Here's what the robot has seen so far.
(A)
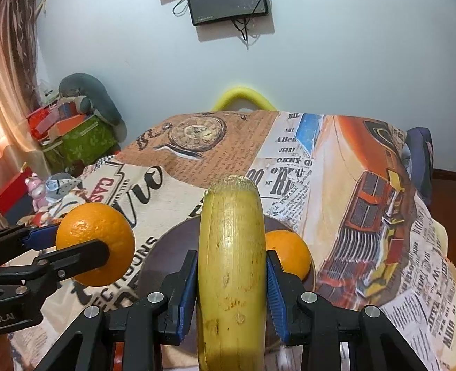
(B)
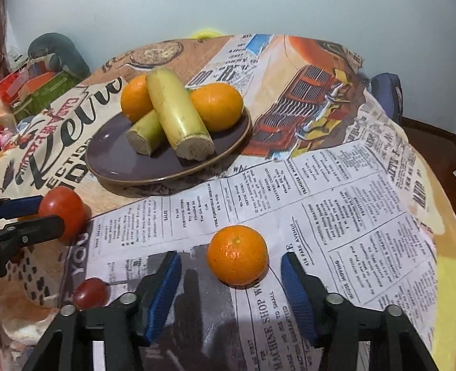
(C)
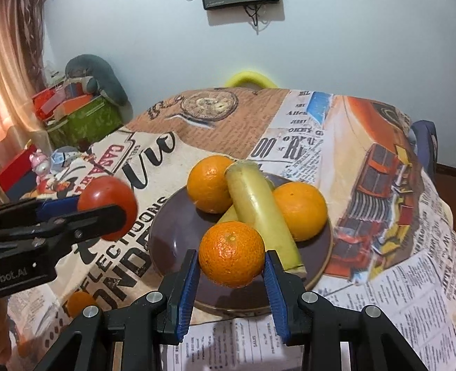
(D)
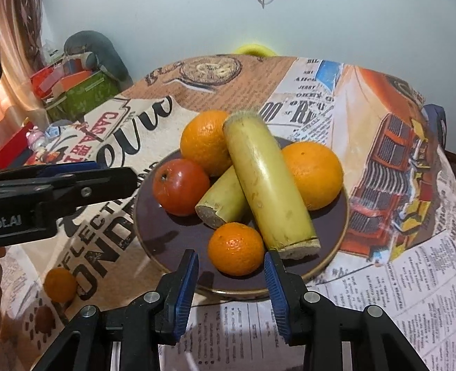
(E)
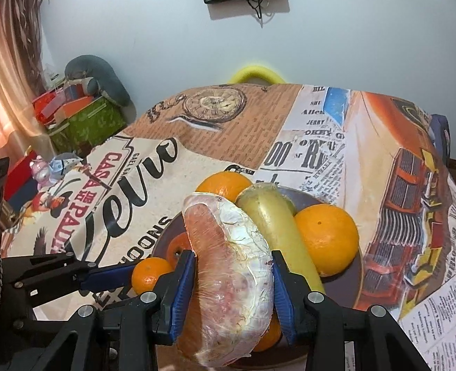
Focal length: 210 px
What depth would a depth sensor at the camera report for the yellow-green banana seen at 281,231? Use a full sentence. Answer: The range from the camera to the yellow-green banana seen at 281,231 is 13.4 centimeters.
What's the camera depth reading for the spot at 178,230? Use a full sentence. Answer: From the lens, the spot at 178,230 is about 21.5 centimeters away.
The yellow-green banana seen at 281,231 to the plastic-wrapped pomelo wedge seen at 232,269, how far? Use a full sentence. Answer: Measured in 3D, the distance from the yellow-green banana seen at 281,231 to the plastic-wrapped pomelo wedge seen at 232,269 is 5.1 centimeters.
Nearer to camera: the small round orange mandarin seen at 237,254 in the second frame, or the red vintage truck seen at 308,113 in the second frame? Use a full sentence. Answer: Of the two, the small round orange mandarin seen at 237,254 in the second frame and the red vintage truck seen at 308,113 in the second frame, the one nearest the camera is the small round orange mandarin.
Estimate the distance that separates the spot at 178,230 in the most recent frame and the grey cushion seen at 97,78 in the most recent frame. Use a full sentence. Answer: A string stretched from the spot at 178,230 in the most recent frame to the grey cushion seen at 97,78 in the most recent frame would measure 145.4 centimeters.
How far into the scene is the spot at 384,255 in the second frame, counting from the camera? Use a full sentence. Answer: Along the camera's viewing axis, the spot at 384,255 in the second frame is 12.2 centimeters out.
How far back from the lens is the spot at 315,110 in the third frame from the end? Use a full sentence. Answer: The estimated depth of the spot at 315,110 in the third frame from the end from the camera is 39.4 centimeters.
